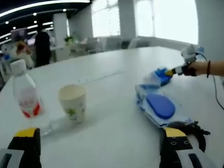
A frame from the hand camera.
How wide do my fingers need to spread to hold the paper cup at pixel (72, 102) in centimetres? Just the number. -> 5.6
